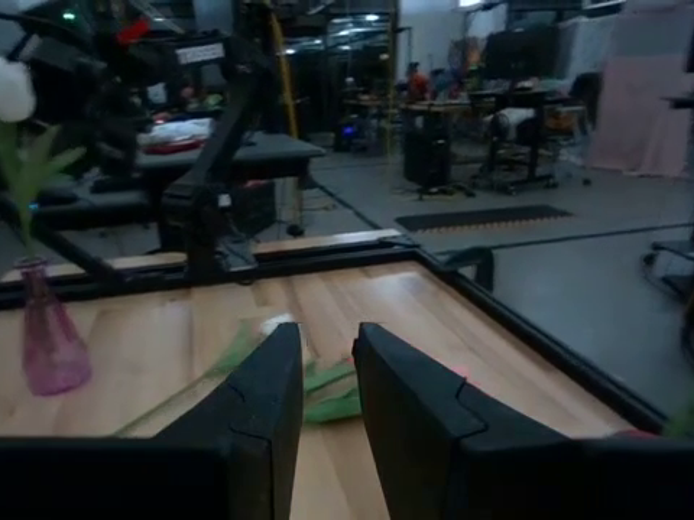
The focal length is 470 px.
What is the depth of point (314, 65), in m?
5.305
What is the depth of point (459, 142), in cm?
507.4
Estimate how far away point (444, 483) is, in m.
0.065
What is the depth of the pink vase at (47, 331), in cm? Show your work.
Actual size ≈ 14.8 cm
Opposite edges: (29, 257), (63, 392)
Size in the image = √((63 − 29)² + (392 − 257)²) = 139 px
Depth = focal length × actual size ÷ size in the image = 470 × 14.8 ÷ 139 = 50.0 cm
